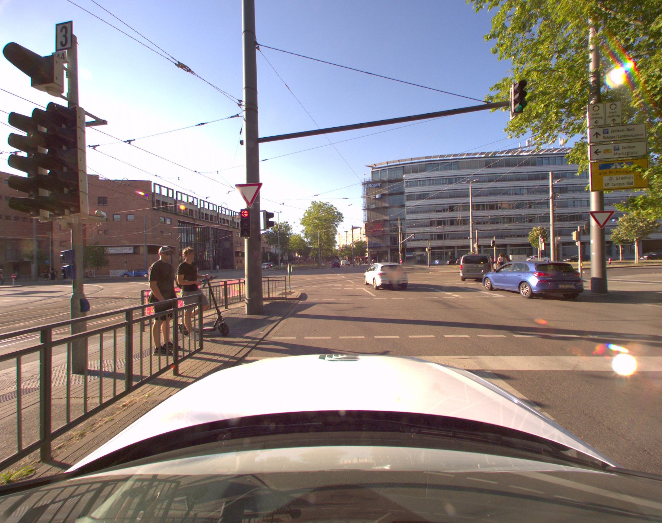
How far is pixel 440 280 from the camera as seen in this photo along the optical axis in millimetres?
17571

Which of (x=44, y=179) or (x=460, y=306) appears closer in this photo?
(x=44, y=179)

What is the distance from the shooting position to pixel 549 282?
898 centimetres

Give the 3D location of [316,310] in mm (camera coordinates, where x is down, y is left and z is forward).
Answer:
(1582, 607, 7854)

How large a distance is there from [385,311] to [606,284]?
13256 millimetres

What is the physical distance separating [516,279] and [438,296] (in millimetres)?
3227

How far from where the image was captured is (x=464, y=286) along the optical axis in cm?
1384

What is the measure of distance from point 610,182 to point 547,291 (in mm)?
5485

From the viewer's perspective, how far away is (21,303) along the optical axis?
12387 millimetres

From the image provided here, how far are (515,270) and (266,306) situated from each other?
33.9 feet

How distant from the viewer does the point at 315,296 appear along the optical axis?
434 inches

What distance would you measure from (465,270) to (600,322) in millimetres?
10721

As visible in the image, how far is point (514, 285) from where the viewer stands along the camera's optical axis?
1029 centimetres

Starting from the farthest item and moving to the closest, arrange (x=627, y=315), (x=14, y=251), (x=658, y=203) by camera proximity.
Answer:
(x=14, y=251), (x=658, y=203), (x=627, y=315)

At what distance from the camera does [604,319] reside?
20.1 feet

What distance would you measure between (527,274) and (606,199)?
73.6m

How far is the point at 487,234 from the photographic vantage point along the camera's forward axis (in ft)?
189

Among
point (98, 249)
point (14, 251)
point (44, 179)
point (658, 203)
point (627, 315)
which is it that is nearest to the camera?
point (44, 179)

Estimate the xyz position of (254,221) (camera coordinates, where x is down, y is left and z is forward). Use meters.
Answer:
(-1.18, 2.49, 7.56)

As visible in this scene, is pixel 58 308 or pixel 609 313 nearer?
pixel 609 313

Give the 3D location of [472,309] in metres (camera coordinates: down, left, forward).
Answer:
(1.50, -4.23, 7.66)

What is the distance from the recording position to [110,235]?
5204 centimetres
